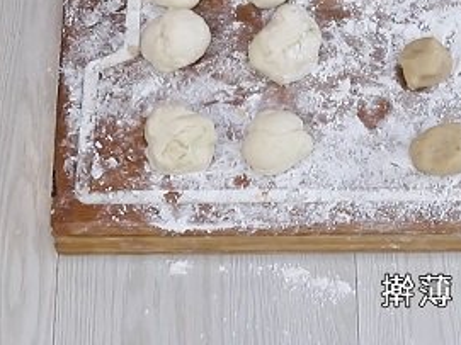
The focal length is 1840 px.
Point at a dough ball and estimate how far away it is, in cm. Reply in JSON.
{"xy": [286, 46], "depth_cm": 102.1}
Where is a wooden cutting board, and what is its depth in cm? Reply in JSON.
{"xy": [358, 63], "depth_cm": 104.4}
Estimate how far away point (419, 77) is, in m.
1.025
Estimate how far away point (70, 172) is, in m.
1.010
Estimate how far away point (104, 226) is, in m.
0.999
